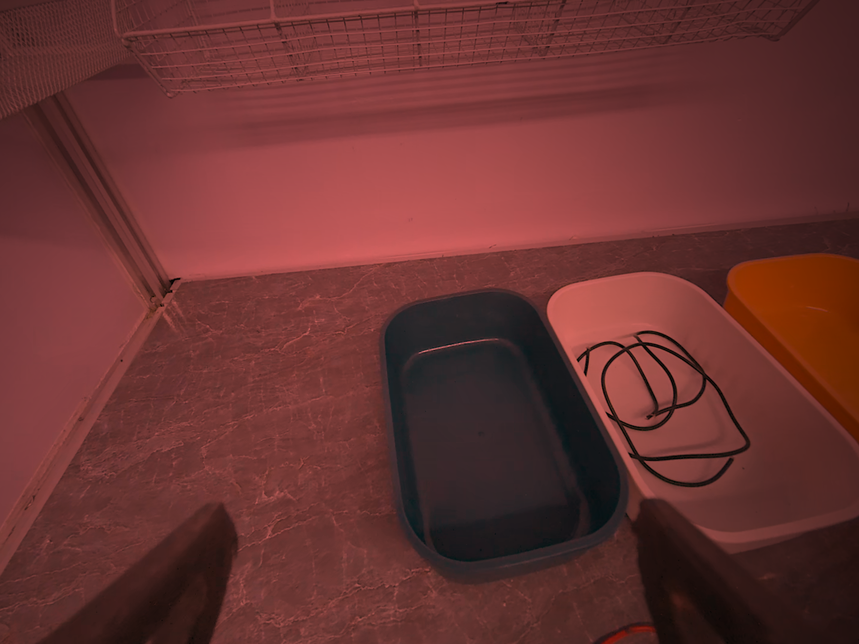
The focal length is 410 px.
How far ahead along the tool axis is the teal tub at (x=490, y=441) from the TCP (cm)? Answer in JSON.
{"estimate_cm": 21.8}
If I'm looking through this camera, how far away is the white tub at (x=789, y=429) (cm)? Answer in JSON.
{"estimate_cm": 32.9}
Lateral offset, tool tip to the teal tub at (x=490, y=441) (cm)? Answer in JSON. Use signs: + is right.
{"right_cm": 6.4}
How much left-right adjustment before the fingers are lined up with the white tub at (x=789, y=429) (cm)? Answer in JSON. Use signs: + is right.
{"right_cm": 29.8}
